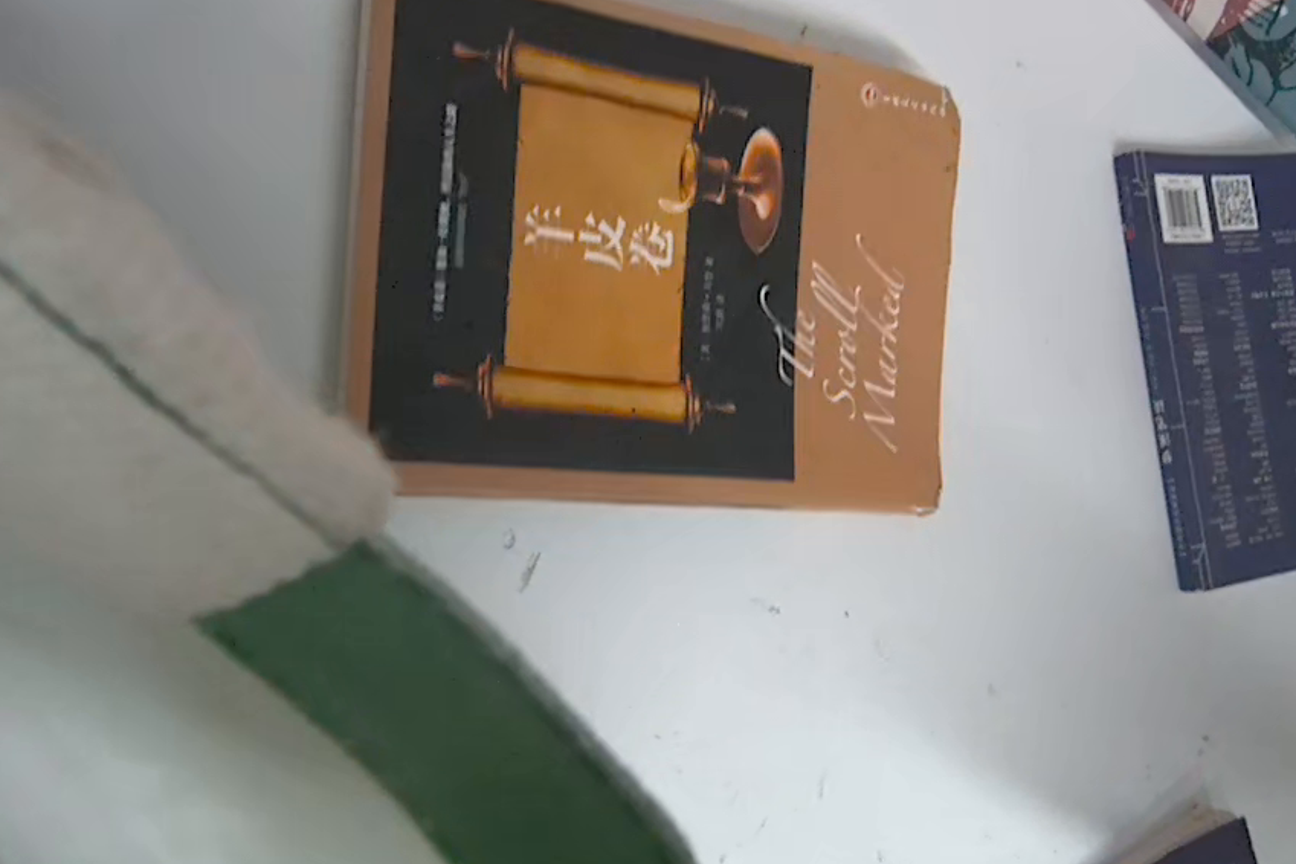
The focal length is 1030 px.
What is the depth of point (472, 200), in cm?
30.0
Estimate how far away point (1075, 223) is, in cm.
45.0
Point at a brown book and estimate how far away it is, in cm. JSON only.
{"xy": [651, 209], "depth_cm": 32.8}
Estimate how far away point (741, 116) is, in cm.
34.3
